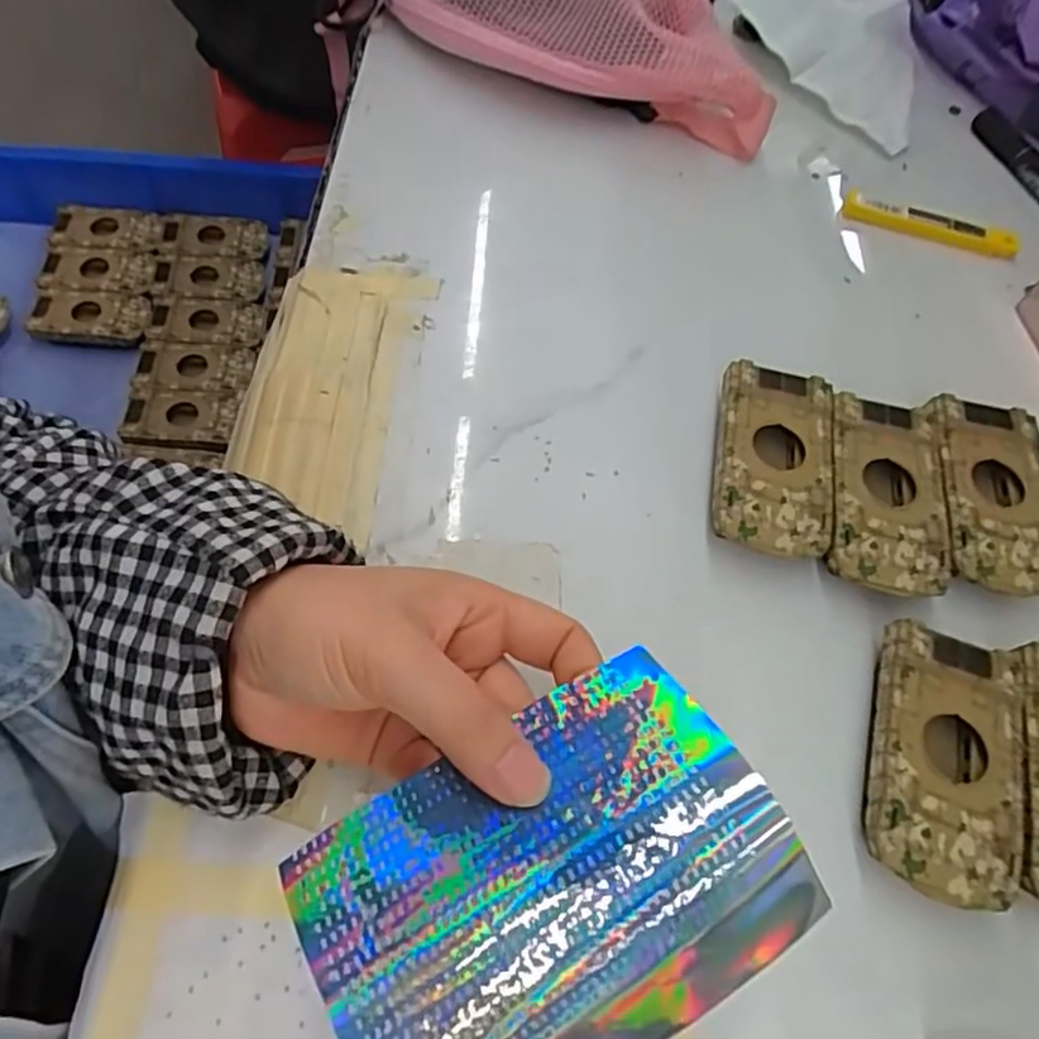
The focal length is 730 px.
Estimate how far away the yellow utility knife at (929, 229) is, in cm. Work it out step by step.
Opposite edges: (842, 205), (1018, 250)
Real size parallel to the image plane ~ 11.1 cm
Size in pixels = sqrt((1018 - 842)**2 + (250 - 205)**2) = 182 px
Depth = focal length * real size / size in pixels = 730 * 11.1 / 182 = 44.5 cm
